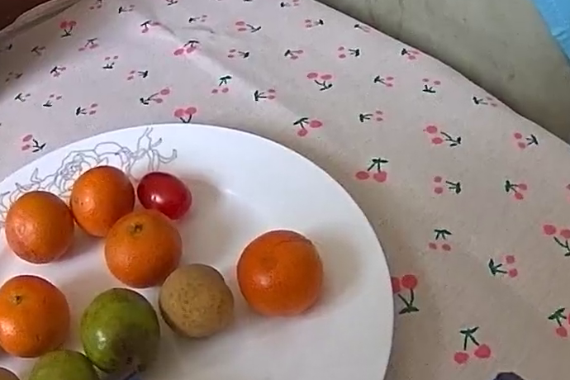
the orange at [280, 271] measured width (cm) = 3.1
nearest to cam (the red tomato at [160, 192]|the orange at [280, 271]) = orange
